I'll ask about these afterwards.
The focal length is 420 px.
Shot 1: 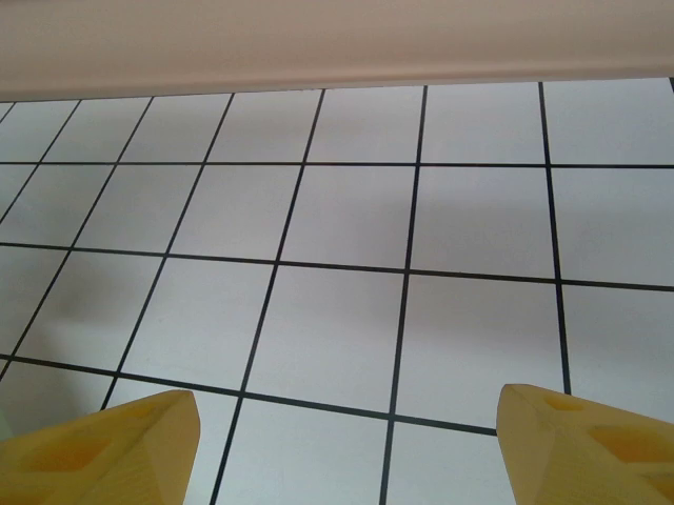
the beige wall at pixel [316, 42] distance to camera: 0.41 meters
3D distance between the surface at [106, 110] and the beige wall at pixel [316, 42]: 0.25 meters
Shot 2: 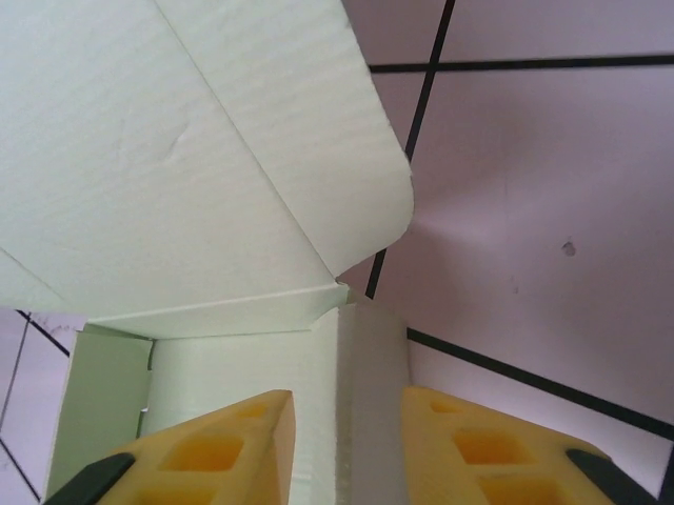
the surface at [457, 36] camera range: 0.16 meters
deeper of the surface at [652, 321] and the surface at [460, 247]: the surface at [460, 247]
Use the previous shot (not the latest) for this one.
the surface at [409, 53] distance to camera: 0.40 meters
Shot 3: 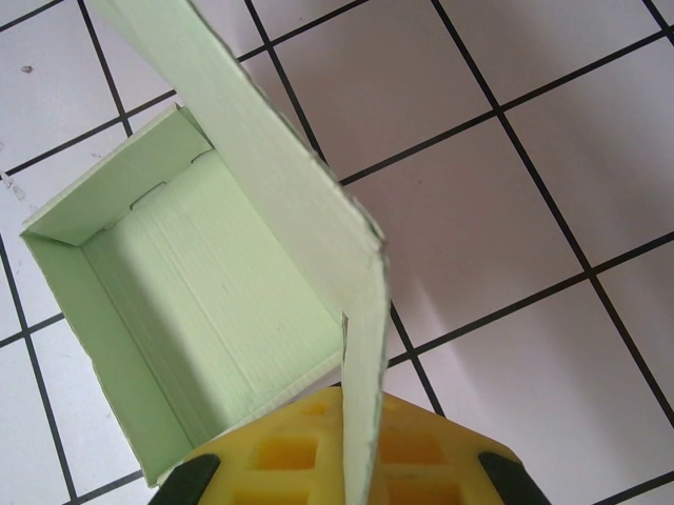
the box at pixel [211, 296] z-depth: 0.23 meters
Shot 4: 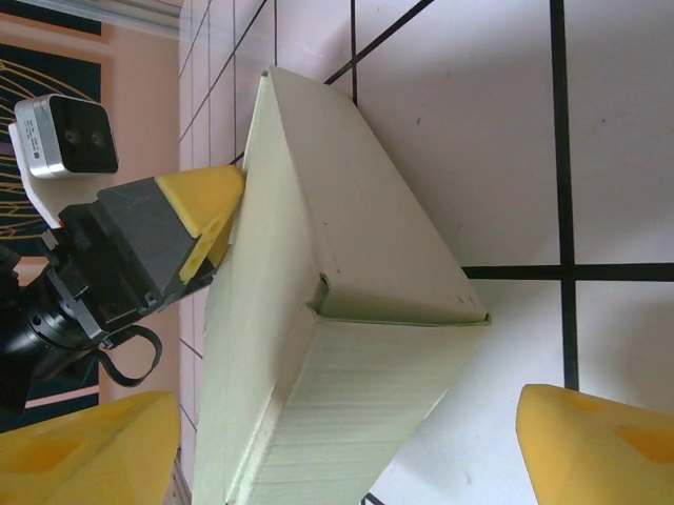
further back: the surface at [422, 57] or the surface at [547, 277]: the surface at [422, 57]
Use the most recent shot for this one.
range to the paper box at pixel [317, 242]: 0.09 meters
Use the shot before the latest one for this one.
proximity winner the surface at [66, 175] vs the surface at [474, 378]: the surface at [474, 378]
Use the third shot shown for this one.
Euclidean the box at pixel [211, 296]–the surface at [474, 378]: 0.15 meters
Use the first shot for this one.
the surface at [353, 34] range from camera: 0.39 meters
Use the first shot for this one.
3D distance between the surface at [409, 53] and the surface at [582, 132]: 0.17 meters
